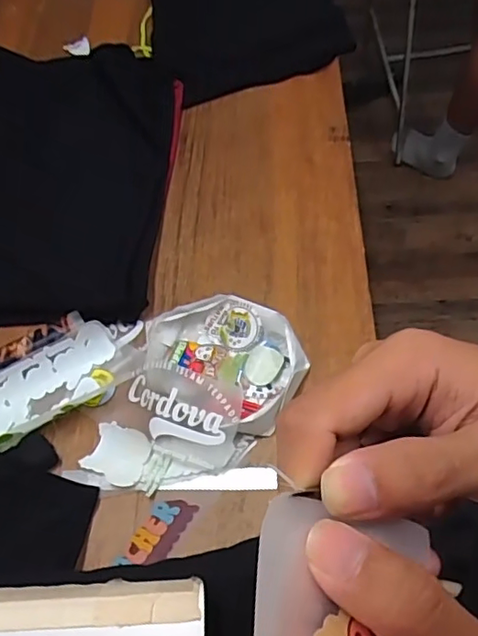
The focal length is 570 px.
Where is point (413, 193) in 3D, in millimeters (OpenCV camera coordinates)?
(560, -385, 1874)

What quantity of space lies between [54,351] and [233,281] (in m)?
0.26

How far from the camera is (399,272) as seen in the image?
5.695ft

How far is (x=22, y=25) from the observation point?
3.723ft

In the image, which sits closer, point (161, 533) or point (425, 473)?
point (425, 473)

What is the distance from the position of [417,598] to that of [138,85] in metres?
0.97

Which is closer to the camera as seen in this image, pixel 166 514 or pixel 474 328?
pixel 166 514

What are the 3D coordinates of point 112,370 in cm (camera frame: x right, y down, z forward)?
(-16.5, 7.3, 75.5)

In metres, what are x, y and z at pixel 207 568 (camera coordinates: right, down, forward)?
(-0.033, 0.267, 0.574)

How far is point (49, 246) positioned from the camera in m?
0.84

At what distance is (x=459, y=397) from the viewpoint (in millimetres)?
170

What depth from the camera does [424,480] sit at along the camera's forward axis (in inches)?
5.57

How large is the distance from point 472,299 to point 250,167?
1.02 metres

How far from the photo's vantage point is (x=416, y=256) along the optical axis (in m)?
1.77

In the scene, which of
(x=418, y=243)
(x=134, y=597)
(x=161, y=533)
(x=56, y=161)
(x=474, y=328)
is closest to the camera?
(x=134, y=597)

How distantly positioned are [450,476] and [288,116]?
905mm

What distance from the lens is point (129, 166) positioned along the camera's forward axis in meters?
0.92

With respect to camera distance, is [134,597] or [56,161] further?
[56,161]

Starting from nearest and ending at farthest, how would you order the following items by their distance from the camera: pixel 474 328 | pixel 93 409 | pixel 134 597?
pixel 134 597, pixel 93 409, pixel 474 328

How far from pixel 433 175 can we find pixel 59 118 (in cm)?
132.9

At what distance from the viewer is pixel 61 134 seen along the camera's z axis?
36.53 inches

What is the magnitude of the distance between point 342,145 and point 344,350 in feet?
1.21

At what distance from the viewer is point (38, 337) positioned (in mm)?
747
